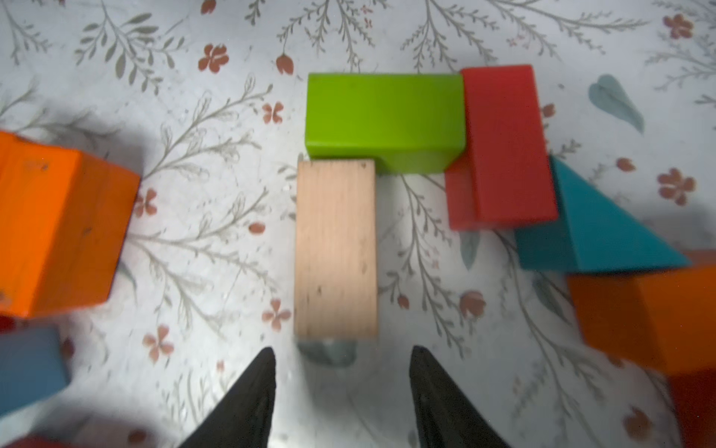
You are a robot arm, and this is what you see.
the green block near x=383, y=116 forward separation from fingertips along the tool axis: 4 cm
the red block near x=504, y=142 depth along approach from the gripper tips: 3 cm
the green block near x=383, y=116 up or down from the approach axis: up
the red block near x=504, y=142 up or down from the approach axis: up
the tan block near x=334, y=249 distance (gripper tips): 4 cm
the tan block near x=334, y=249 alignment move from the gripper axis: left: 1 cm, up: 4 cm
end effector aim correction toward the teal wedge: right: 9 cm, up: 5 cm
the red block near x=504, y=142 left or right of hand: right
